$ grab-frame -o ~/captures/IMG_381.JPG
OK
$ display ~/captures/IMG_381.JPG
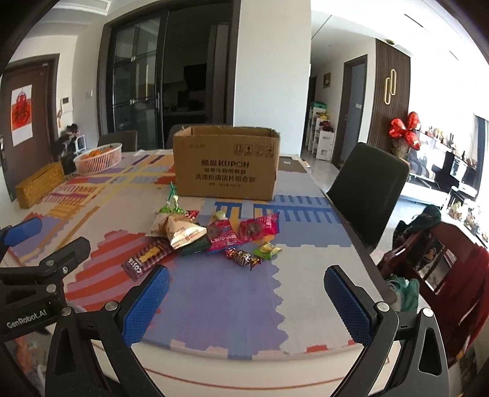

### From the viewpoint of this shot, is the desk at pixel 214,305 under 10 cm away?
no

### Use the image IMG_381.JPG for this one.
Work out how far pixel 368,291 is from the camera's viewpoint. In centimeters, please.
about 22.5 cm

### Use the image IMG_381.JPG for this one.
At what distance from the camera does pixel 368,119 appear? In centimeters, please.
about 196.3 cm

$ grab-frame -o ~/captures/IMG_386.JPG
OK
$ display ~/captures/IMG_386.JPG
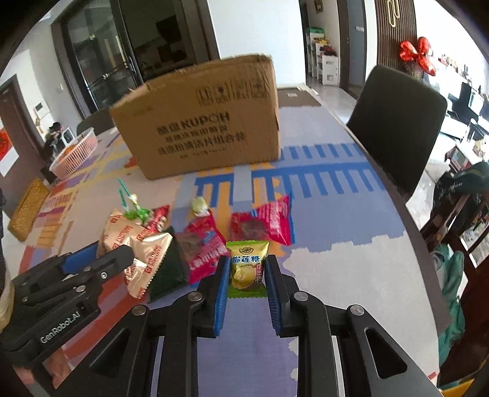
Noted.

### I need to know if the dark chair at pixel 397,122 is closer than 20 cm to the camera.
no

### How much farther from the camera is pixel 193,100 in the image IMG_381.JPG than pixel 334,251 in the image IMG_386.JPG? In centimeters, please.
154.5 cm

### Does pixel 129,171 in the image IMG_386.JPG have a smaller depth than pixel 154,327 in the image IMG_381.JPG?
no

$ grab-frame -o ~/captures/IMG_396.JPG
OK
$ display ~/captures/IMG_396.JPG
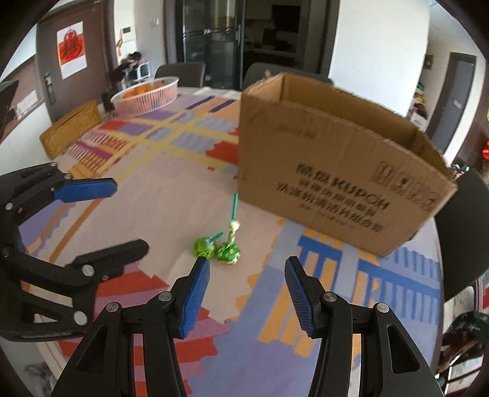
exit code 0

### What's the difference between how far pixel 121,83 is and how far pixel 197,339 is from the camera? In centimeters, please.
about 128.5 cm

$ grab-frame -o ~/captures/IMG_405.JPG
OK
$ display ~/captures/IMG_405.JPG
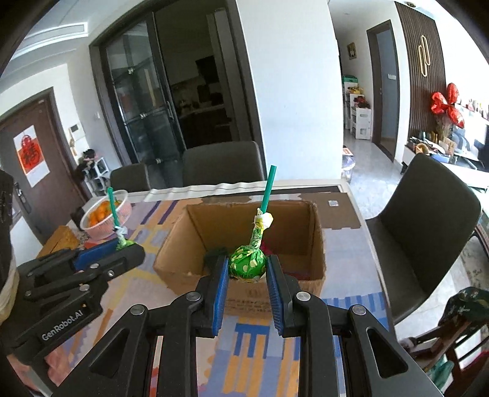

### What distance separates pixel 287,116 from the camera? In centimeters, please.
about 116.7 cm

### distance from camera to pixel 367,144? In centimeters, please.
about 266.1 cm

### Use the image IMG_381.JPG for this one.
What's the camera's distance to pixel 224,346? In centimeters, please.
about 16.4 cm

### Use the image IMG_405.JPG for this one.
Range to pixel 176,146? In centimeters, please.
about 161.5 cm

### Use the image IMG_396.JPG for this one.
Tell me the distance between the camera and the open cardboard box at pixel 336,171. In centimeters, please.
about 15.8 cm

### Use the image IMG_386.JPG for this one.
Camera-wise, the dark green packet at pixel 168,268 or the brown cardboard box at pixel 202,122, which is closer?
the dark green packet

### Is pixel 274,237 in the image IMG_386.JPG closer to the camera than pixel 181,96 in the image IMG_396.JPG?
yes

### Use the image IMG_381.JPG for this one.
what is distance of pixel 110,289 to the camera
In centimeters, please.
about 20.4 cm

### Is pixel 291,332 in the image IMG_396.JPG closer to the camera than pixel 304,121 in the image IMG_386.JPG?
yes

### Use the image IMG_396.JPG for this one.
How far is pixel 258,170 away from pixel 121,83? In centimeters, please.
about 239.3 cm

